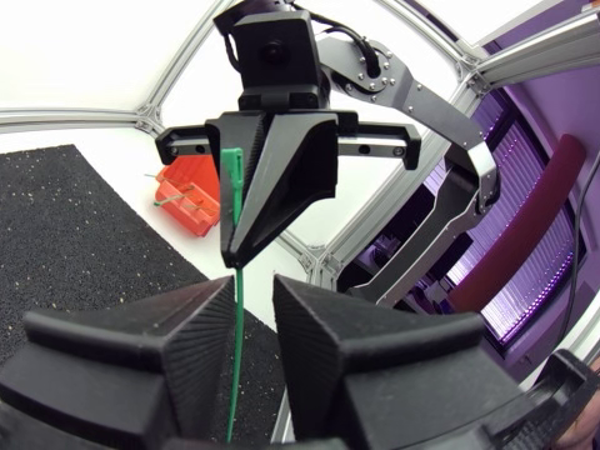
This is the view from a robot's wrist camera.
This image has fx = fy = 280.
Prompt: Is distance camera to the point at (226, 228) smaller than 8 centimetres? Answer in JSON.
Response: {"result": false}

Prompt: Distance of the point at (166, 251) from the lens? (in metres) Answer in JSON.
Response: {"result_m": 0.433}

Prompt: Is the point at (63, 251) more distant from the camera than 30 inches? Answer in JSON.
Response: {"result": false}

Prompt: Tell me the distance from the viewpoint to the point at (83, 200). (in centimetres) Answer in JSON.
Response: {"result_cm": 35.6}

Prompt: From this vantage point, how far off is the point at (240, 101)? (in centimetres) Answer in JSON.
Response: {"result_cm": 15.2}

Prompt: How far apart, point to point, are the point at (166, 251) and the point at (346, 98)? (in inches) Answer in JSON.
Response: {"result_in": 23.5}

